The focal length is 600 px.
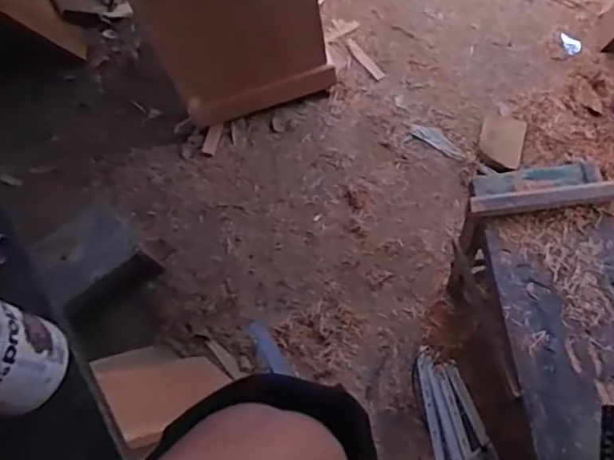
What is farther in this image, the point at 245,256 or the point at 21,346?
the point at 245,256

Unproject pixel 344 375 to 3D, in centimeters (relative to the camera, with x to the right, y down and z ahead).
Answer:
(10.4, 38.1, 158.9)

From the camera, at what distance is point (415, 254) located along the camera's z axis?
168.1 centimetres

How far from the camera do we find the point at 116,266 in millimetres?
1642

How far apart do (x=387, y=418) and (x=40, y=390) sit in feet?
3.307

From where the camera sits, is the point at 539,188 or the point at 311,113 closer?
the point at 539,188

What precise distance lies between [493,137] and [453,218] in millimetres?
299

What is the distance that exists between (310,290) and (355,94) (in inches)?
25.95

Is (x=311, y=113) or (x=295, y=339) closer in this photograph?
(x=295, y=339)

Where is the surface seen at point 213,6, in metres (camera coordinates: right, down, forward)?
(-0.221, -0.549, 1.537)

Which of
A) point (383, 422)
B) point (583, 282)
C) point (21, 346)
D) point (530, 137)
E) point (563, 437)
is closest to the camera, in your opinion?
point (21, 346)

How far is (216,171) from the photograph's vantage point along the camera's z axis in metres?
1.932

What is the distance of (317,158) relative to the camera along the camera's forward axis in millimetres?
1857

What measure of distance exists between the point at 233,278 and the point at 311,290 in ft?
0.752

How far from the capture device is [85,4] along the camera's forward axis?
2.199m

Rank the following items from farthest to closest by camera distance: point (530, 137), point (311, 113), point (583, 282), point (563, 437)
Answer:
point (311, 113), point (530, 137), point (583, 282), point (563, 437)

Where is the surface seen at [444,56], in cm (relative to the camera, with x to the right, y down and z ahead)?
(45.8, -57.7, 194.6)

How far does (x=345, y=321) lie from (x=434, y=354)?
10.11 inches

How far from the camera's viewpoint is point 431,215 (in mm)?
1709

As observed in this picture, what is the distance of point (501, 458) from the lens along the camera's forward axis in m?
1.422

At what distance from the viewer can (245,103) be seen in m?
1.903

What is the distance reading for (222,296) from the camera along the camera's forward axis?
5.785 feet

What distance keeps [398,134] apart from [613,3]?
85.0 centimetres
